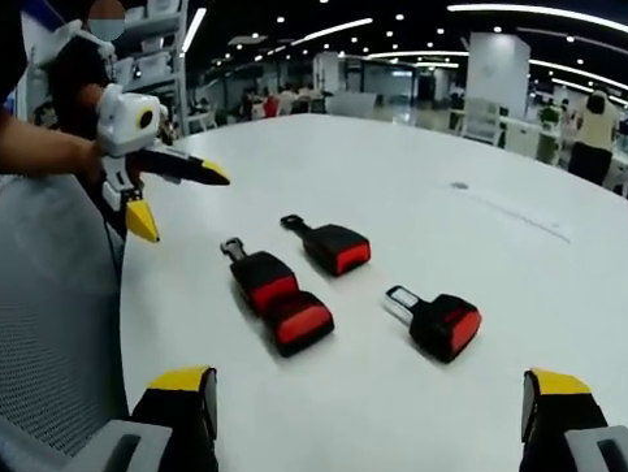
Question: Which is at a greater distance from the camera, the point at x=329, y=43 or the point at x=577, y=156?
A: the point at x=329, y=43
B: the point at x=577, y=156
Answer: A: the point at x=329, y=43

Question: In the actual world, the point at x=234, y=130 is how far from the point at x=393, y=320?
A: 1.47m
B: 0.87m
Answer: A: 1.47m

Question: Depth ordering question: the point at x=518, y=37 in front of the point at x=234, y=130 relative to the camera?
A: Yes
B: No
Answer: B: No

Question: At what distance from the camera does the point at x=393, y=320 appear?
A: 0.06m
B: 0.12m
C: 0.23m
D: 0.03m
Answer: C: 0.23m

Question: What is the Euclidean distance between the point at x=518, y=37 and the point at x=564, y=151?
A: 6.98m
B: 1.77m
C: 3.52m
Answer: C: 3.52m

